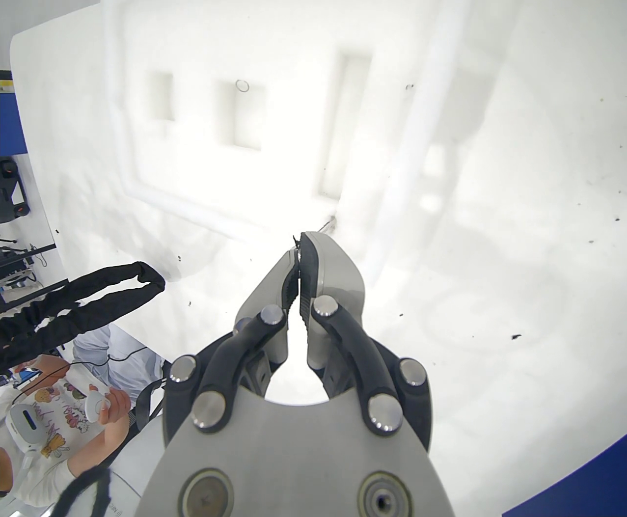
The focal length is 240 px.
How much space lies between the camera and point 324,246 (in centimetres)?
10.8

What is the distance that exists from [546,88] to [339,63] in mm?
128

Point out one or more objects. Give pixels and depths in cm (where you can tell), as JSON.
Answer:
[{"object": "little wire ring", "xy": [242, 86]}, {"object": "key", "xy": [329, 223], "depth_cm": 18.4}]

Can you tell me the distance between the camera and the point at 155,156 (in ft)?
0.75

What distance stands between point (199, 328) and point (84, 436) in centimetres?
81.4

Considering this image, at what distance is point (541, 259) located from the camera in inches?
6.41

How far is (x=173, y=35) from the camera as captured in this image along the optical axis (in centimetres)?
16.8

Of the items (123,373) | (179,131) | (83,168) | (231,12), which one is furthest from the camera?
(123,373)

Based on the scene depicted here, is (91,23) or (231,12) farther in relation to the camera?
(91,23)

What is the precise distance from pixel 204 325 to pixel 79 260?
39.0 centimetres

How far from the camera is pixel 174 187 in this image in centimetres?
23.5

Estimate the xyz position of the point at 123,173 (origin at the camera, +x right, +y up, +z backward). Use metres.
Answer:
(-0.217, 0.097, -0.249)

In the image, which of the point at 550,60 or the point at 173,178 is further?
the point at 173,178

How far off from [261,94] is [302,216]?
97 mm

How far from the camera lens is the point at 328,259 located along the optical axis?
0.10 m

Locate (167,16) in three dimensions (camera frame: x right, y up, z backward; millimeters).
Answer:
(-117, 194, -161)

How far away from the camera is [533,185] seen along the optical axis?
148 mm

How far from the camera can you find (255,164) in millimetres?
192
